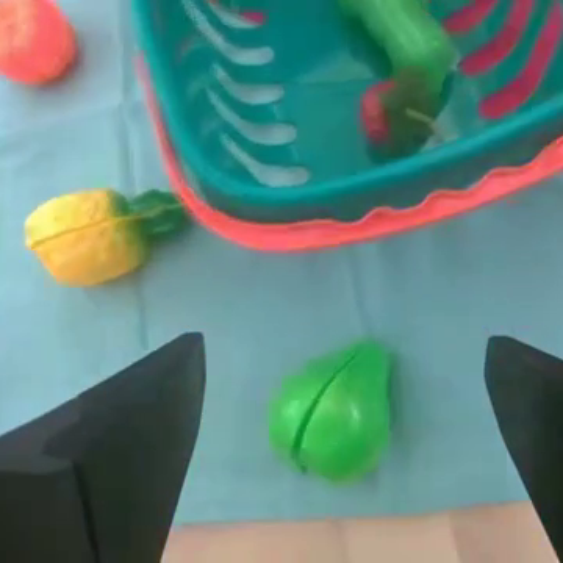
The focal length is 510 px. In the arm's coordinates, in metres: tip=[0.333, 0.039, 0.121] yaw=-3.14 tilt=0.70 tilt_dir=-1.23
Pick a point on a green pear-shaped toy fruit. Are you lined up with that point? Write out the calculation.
Green pear-shaped toy fruit: at (329, 413)
Spot straight below the gripper: (405, 399)
Gap right in the image: about -0.026 m
Gap up in the image: about -0.007 m
Image right, in the arm's axes = (cos(yaw), sin(yaw)) = (cos(-3.14), sin(-3.14)) = (-1.000, -0.002)
Image up, in the arm's axes = (-sin(yaw), cos(yaw)) = (0.002, -1.000)
Move = gap right * image right + gap up * image up = -0.026 * (-1.000, -0.002) + (-0.007) * (0.002, -1.000) = (0.026, 0.007) m
New position = tip + move = (0.333, 0.039) + (0.026, 0.007) = (0.359, 0.046) m
Distance to move = sqrt(0.026^2 + 0.007^2) = 0.027 m
Lined up (within 0.02 m)? 0.027 >= 0.02, so no
